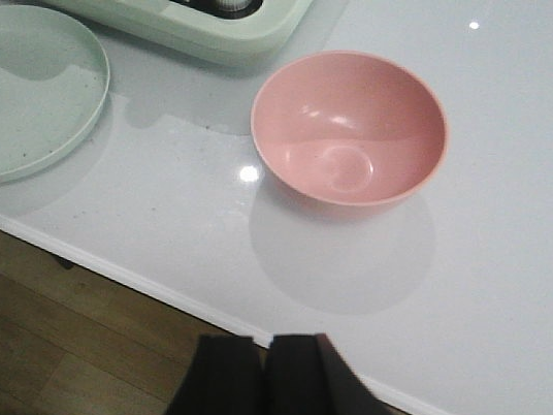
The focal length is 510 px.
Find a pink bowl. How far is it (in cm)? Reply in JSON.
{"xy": [350, 128], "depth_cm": 40.6}
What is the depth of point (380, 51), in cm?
46.5
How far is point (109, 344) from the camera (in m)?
1.12
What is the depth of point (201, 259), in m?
0.36
